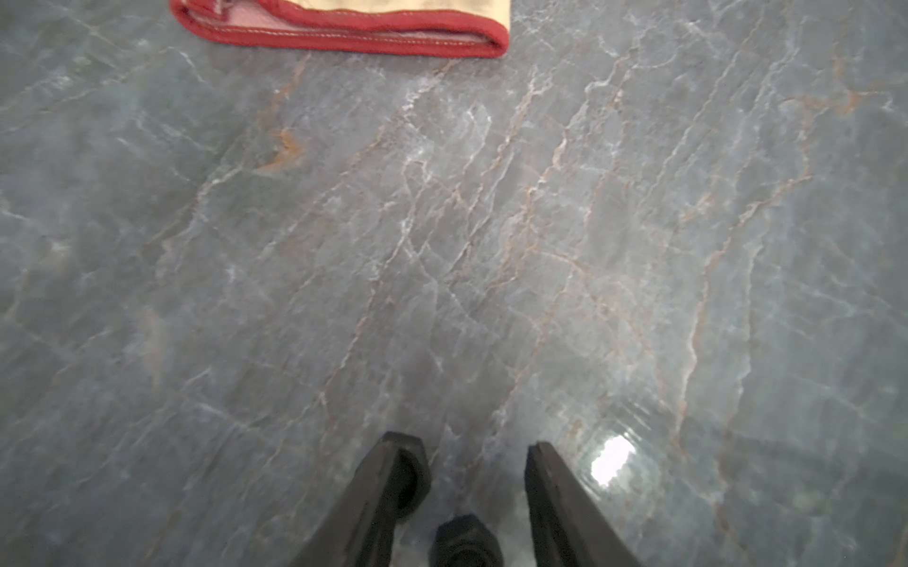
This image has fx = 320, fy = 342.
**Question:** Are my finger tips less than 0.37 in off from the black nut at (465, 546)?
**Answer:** No

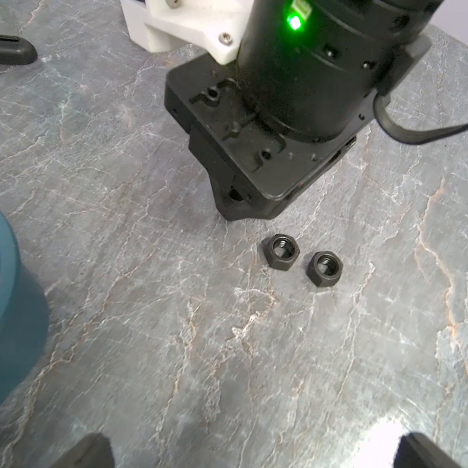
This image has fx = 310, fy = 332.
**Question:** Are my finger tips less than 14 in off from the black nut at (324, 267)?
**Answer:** Yes

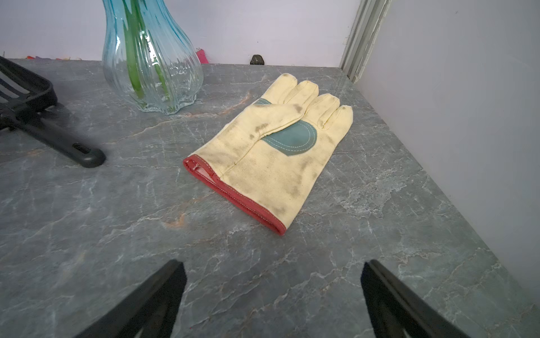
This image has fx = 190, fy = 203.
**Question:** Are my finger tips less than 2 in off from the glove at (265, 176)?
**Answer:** No

